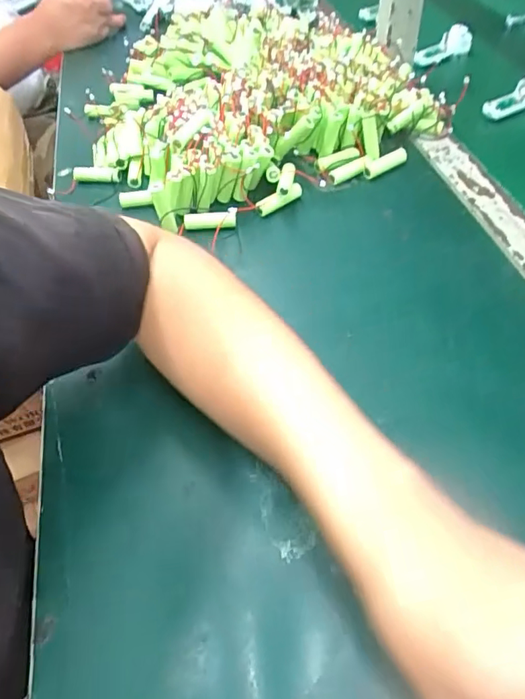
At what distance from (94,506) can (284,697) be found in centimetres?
16.1

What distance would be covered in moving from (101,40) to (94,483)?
2.585ft

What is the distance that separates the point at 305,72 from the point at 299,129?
97 mm

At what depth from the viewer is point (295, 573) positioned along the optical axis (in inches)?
11.58

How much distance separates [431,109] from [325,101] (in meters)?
0.123

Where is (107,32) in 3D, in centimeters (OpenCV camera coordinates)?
(-26.5, -54.1, 86.7)

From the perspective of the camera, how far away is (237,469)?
0.334 metres

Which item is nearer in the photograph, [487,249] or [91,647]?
[91,647]

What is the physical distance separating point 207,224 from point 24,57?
0.660 meters

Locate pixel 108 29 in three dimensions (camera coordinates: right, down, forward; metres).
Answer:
(-0.262, -0.543, 0.863)

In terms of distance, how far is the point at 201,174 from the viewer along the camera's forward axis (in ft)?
1.568

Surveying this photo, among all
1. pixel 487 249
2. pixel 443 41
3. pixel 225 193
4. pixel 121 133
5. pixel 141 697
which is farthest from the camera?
pixel 443 41

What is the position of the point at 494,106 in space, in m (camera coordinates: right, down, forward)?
(0.282, -0.296, 0.618)

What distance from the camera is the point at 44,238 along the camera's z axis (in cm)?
25.1

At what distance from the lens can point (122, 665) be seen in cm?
27.5

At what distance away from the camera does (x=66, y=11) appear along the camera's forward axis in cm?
83.6

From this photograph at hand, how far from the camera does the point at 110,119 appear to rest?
1.914 feet

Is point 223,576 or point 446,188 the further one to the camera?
point 446,188

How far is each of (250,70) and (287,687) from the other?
1.904ft

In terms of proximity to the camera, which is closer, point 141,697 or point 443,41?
point 141,697

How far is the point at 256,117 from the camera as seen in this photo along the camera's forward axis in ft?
1.694

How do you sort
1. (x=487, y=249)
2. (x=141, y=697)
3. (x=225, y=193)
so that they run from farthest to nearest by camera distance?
(x=225, y=193), (x=487, y=249), (x=141, y=697)

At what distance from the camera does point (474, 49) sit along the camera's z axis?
0.733 m
